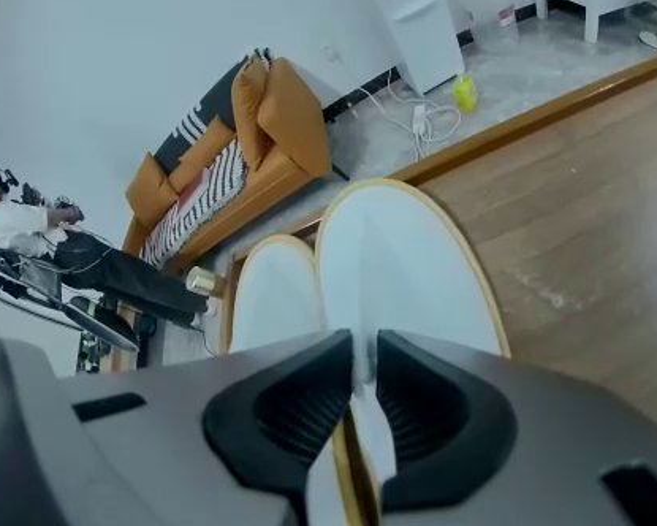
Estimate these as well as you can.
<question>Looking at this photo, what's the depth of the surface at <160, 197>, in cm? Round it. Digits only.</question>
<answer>148</answer>
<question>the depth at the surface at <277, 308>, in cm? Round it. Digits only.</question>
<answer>19</answer>
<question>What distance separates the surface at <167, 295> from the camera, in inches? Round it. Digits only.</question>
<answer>49</answer>
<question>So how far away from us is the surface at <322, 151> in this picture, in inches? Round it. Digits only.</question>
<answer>39</answer>
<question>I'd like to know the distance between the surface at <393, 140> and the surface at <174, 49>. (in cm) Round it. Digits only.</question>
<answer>131</answer>
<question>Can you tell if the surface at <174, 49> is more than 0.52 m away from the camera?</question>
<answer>yes</answer>
